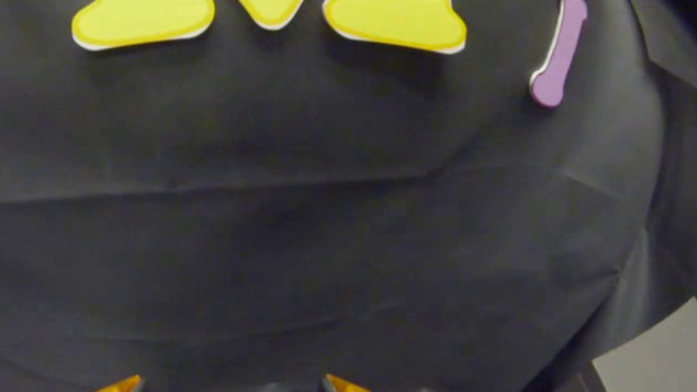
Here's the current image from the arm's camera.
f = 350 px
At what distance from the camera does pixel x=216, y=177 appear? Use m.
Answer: 0.35m
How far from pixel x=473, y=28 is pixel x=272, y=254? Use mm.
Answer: 413mm
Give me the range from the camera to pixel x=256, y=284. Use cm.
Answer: 44cm
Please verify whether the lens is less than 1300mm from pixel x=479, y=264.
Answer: Yep
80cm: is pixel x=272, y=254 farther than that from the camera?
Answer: Nope
